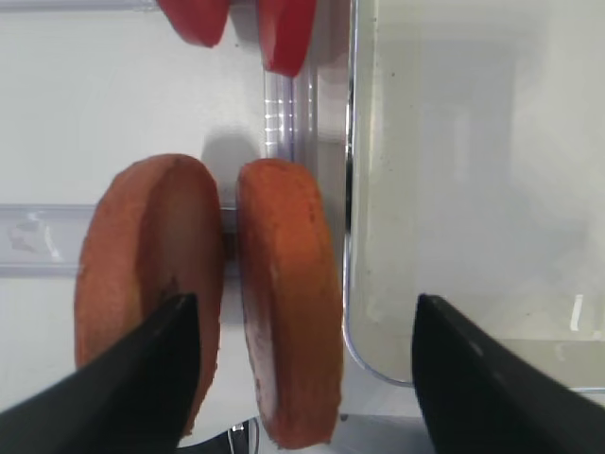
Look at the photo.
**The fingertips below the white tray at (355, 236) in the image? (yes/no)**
yes

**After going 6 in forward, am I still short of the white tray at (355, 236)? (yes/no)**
no

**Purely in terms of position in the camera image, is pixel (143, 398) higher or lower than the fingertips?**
lower

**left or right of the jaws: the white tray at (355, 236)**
right

